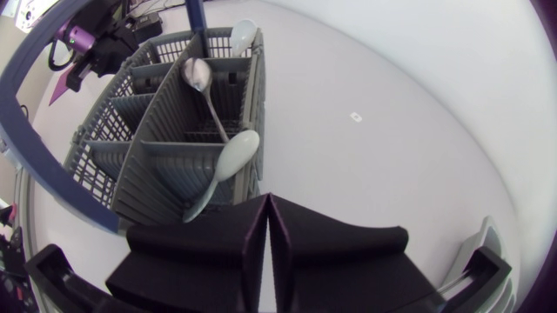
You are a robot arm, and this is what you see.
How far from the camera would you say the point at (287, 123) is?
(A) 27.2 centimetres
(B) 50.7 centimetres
A
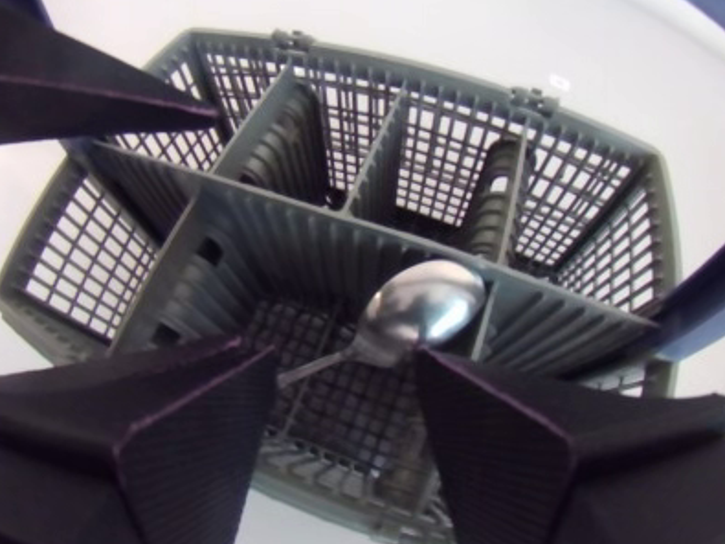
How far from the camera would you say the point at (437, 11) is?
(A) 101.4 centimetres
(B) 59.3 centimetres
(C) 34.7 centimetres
C
